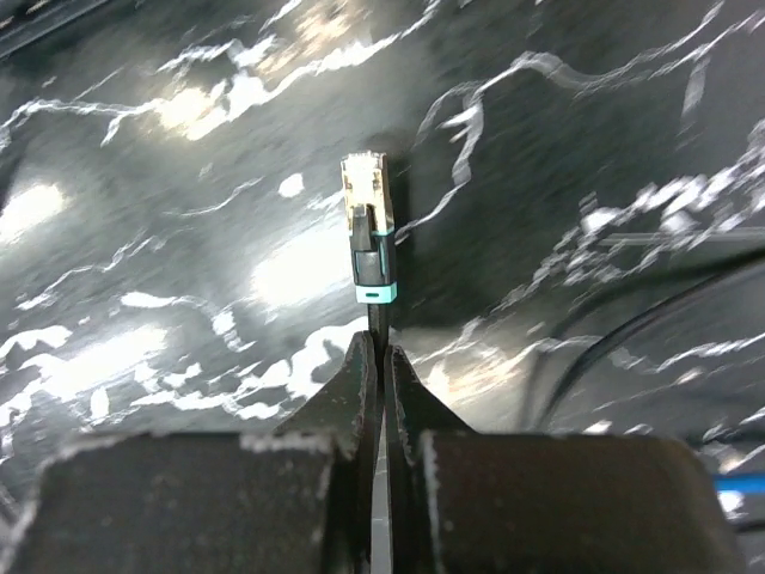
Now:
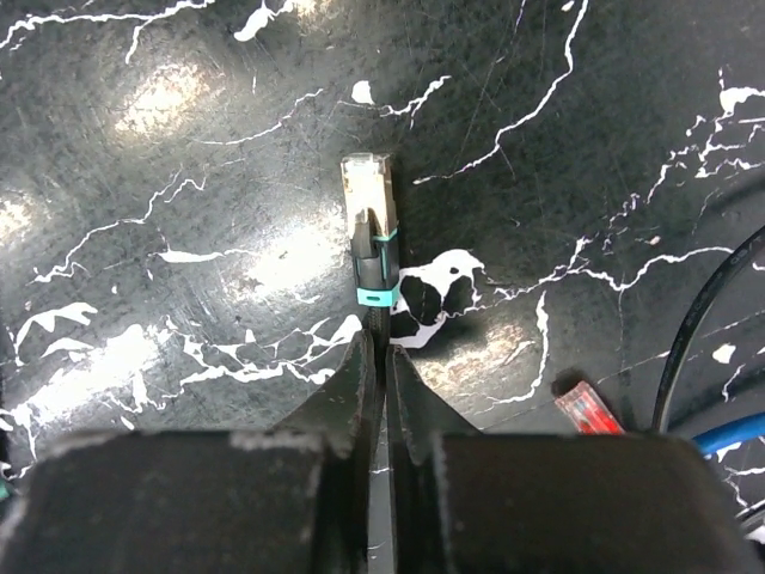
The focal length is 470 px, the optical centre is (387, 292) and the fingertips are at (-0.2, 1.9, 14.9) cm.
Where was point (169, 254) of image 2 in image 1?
[130, 297]
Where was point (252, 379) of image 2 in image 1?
[196, 406]
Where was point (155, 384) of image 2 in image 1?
[114, 401]
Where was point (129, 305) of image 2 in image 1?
[96, 334]
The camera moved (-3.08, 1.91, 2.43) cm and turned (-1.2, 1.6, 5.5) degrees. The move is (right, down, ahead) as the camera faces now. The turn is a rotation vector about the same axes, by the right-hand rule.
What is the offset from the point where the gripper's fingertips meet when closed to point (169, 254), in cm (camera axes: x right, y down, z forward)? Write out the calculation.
Match in image 1: (130, 297)
Lens distortion: small
Corrected for the turn = (130, 297) rotated by (1.2, -1.6, -5.5) degrees = (114, 313)
Disparity in y = 313 - 254 = 59 px
Pixels from centre = 313 - 292 = 21 px
Depth = (focal length * move down - pixels from centre * move ahead) / disparity = (470 * 1.91 - 21 * 2.43) / 59 = (897.7 - 51.03) / 59 = 846.67 / 59 = 14.4 cm
Right of the camera = (x - centre x) * depth / focal length = (169 - 387) * 14.4 / 470 = -6.7 cm
Down from the camera = (y - centre y) * depth / focal length = (254 - 292) * 14.4 / 470 = -1.2 cm
From the fingertips = (right, down, depth) - fingertips = (-6.7, -1.2, 14.4) - (-0.2, 1.9, 14.9) = (-6.5, -3.1, -0.5) cm
If I closed now, would that point be between the fingertips? no
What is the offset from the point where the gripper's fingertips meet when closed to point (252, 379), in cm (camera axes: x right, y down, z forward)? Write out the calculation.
Match in image 1: (196, 406)
Lens distortion: small
Corrected for the turn = (196, 406) rotated by (1.2, -1.6, -5.5) degrees = (193, 415)
Disparity in x = 193 - 252 = -59 px
Pixels from centre = 193 - 387 = -194 px
Depth = (focal length * move right - pixels from centre * move ahead) / disparity = (470 * (-3.08) - (-194) * 2.43) / (-59) = (-1447.6 - (-471.42)) / (-59) = -976.18 / (-59) = 16.5 cm
Right of the camera = (x - centre x) * depth / focal length = (252 - 387) * 16.5 / 470 = -4.7 cm
Down from the camera = (y - centre y) * depth / focal length = (379 - 292) * 16.5 / 470 = 3.1 cm
From the fingertips = (right, down, depth) - fingertips = (-4.7, 3.1, 16.5) - (-0.2, 1.9, 14.9) = (-4.5, 1.2, 1.6) cm
If I closed now, would that point be between the fingertips? no
